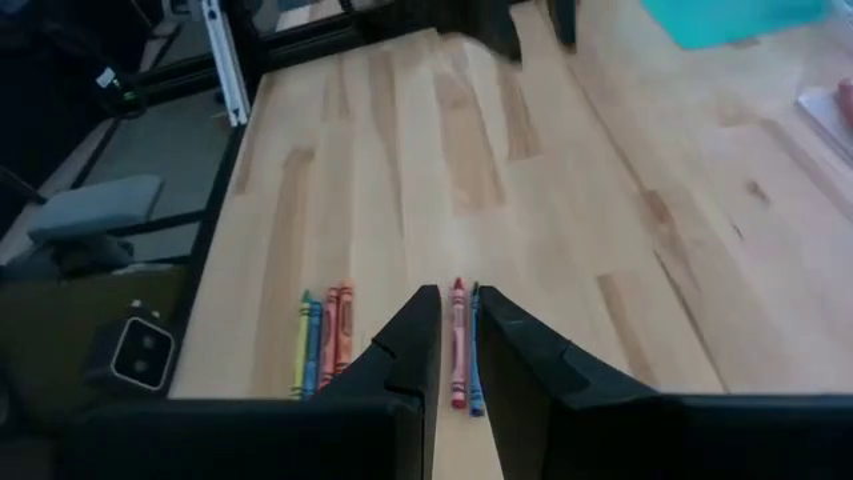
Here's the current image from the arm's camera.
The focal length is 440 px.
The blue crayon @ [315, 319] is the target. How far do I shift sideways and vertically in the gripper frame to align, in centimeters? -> left 9.0 centimeters, down 11.4 centimeters
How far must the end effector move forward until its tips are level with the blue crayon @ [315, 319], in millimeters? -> ~185 millimeters
